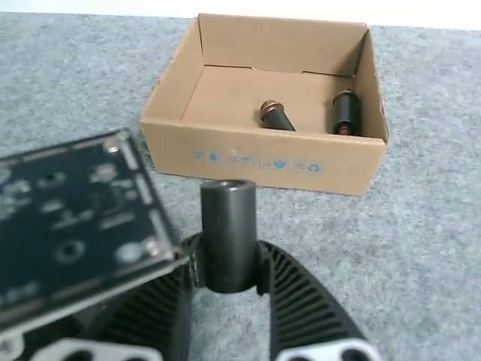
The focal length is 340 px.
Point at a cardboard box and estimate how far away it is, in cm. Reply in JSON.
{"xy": [264, 161], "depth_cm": 22.1}
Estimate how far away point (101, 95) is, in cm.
31.3
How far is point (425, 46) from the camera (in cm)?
36.7
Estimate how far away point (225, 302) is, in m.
0.187
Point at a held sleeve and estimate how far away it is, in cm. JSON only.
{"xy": [228, 226], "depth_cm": 11.4}
